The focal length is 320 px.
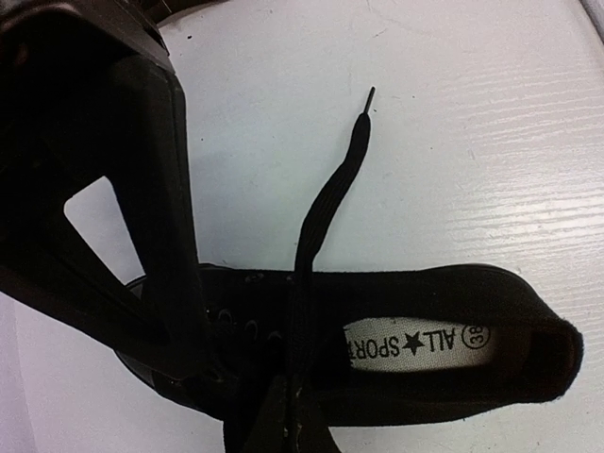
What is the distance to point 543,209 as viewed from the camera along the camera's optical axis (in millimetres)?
124

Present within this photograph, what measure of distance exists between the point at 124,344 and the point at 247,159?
0.145 m

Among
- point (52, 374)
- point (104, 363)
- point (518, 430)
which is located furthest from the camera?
point (52, 374)

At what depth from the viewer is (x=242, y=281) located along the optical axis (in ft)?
0.442

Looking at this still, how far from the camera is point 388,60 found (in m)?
0.167

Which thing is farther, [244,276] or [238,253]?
[238,253]

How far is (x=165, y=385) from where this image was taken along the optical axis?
0.159 m

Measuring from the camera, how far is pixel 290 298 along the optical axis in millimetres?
120

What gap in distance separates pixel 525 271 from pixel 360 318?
8.4 cm

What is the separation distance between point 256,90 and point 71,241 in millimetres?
162

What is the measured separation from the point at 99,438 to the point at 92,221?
0.230m

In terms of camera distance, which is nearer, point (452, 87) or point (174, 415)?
point (452, 87)

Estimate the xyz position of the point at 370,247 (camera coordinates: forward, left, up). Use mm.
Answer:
(160, -39, -14)

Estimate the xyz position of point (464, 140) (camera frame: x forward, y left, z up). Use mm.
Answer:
(145, -87, 41)

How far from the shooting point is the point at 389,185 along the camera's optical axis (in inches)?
6.28

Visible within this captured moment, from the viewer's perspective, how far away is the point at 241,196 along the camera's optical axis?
0.645ft

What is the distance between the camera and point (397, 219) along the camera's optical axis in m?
0.155
